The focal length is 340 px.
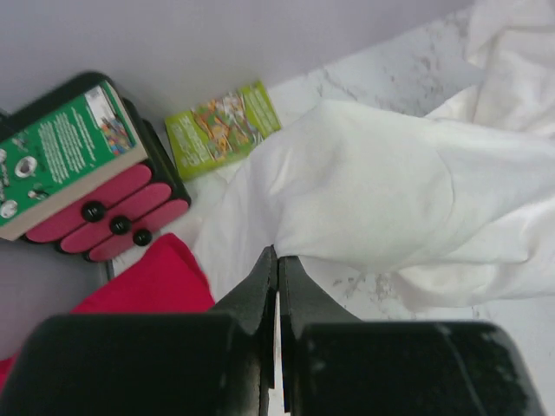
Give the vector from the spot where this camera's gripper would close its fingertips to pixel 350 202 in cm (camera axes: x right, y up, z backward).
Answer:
(3.3, 2.2, -0.5)

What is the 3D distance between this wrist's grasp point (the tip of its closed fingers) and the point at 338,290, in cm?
37.7

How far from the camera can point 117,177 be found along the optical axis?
1.420 ft

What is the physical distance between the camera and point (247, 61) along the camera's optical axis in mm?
589

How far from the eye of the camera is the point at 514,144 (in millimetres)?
182

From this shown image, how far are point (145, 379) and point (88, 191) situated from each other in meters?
0.45

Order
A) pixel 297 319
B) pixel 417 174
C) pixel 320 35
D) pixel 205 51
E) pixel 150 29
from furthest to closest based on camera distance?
pixel 320 35
pixel 205 51
pixel 150 29
pixel 417 174
pixel 297 319

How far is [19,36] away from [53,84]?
0.254ft

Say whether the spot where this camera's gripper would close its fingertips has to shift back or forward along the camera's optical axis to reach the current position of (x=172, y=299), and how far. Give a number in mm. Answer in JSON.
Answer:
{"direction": "forward", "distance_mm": 263}

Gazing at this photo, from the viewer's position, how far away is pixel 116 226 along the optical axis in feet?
1.61

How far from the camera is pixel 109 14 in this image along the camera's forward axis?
0.45 meters

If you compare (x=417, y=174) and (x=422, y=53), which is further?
(x=422, y=53)

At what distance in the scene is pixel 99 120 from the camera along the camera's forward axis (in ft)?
1.40

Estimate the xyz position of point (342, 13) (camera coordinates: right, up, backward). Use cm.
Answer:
(10.2, 33.0, -56.8)

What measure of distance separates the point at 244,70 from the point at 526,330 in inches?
23.11

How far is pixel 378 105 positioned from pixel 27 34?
530 mm

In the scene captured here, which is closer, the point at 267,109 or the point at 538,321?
the point at 538,321

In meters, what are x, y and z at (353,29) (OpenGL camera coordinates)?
(0.127, 0.324, -0.605)

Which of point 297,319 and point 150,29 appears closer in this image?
point 297,319

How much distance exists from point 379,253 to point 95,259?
1.750ft

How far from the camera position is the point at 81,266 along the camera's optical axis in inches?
22.78

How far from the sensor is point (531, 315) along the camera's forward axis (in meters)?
0.45

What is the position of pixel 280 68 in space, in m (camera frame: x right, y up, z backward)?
(-0.003, 0.262, -0.627)

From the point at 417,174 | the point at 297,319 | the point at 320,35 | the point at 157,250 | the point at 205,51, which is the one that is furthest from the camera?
the point at 320,35

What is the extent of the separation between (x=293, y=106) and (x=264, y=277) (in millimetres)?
574

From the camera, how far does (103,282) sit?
586 mm

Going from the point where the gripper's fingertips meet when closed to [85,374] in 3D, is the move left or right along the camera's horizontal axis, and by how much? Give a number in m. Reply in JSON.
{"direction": "left", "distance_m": 0.016}
